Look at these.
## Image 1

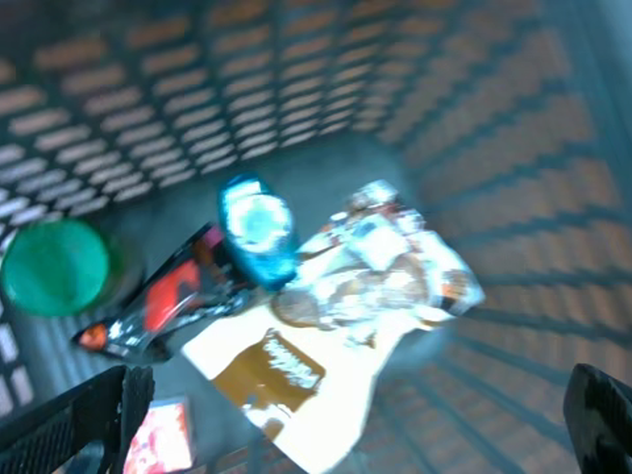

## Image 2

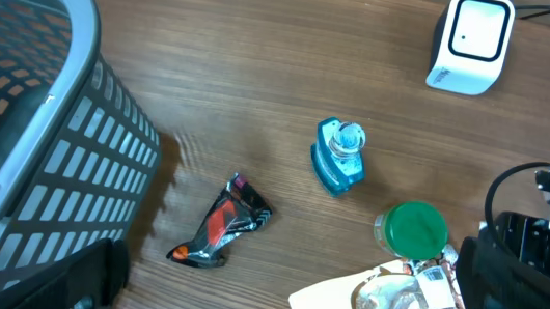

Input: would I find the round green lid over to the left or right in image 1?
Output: Left
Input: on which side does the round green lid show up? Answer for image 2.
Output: Right
